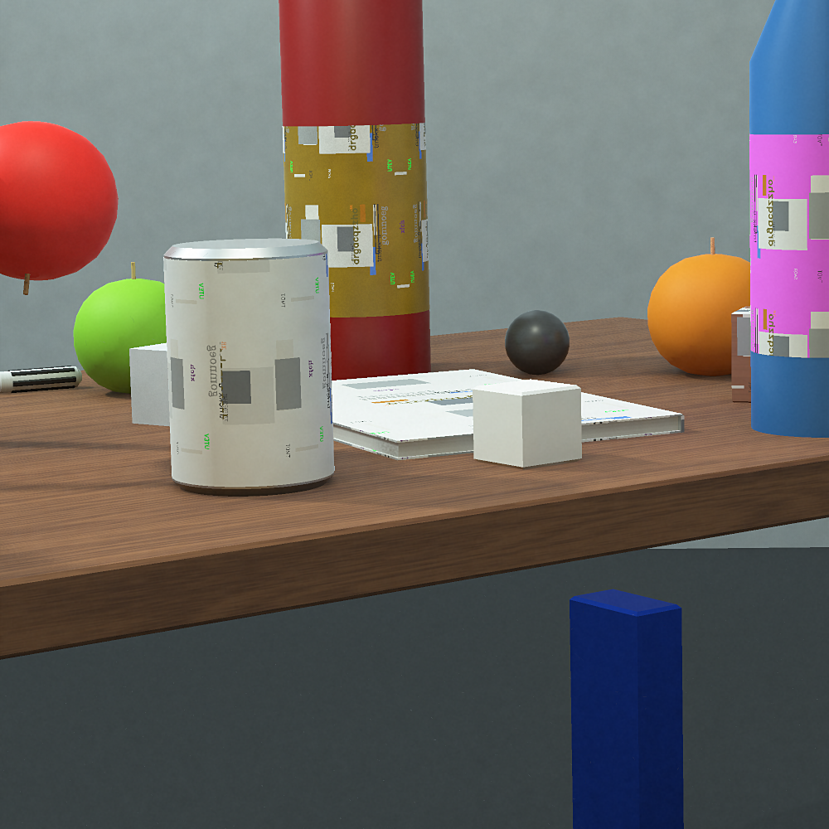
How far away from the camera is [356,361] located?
1470 mm

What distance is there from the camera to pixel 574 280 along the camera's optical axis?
4.62 meters

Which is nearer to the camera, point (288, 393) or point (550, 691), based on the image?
point (288, 393)

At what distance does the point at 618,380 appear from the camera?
4.758ft

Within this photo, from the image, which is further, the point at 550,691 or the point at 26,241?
the point at 550,691

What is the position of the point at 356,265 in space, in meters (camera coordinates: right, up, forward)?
(-0.035, 0.090, 1.462)

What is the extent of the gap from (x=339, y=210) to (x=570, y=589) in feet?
9.59

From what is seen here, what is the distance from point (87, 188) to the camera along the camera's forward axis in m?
1.16

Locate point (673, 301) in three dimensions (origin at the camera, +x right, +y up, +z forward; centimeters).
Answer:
(15.3, 6.7, 143.3)

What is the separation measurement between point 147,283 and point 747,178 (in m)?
3.26

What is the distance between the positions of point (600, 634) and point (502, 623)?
1415mm

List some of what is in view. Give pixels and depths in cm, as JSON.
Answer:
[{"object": "ball", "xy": [537, 342], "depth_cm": 146.7}, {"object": "cube", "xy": [527, 424], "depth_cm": 112.8}]

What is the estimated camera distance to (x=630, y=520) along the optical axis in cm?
108.0

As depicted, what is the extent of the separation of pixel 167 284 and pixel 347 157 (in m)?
0.39

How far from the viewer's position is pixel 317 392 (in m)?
1.08

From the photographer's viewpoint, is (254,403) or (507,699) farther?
(507,699)

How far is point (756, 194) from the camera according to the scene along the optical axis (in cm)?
121.6

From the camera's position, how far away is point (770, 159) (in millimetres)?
1203
